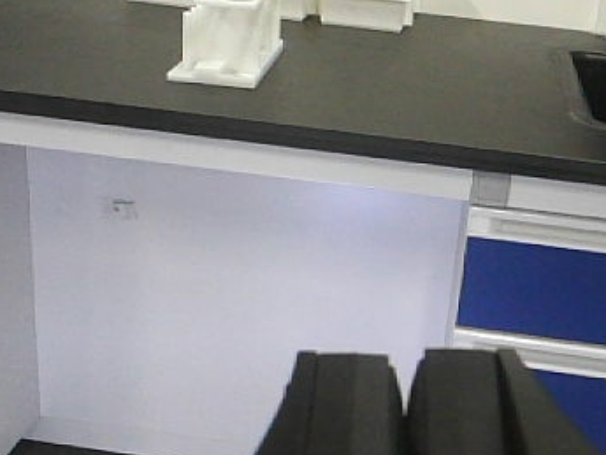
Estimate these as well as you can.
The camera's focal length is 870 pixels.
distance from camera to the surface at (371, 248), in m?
Roughly 1.33 metres
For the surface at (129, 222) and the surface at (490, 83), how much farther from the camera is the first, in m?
Roughly 0.31 metres
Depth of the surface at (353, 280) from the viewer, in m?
Roughly 1.36 metres
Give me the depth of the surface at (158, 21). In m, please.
Roughly 1.29 metres
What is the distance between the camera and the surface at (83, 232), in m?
Roughly 1.42 metres
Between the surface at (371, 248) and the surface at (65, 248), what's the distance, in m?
Roughly 0.49 metres
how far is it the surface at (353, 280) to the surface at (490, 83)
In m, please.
Roughly 0.41 metres
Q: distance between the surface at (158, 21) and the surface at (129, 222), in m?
Roughly 0.32 metres
